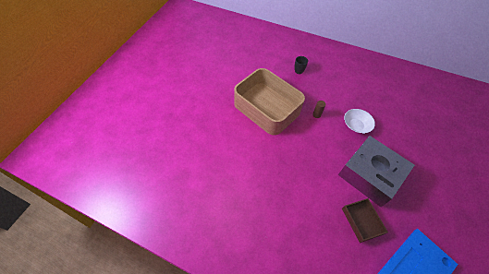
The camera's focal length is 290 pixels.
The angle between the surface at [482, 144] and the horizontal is 0°.
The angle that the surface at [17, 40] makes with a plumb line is 0°.
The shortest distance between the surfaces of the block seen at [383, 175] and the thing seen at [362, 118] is 3.5cm.
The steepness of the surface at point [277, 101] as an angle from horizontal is 0°.
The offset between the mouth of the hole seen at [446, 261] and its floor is 1.0cm.
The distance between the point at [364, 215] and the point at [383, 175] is 12.9cm.
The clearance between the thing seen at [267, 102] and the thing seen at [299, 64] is 12.7cm.
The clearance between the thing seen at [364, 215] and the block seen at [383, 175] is 1.7cm.
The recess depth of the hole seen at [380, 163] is 3.2cm.
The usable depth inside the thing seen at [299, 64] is 5.9cm.
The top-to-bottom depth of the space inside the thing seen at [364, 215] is 2.5cm.
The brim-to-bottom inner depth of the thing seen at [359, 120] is 2.6cm.
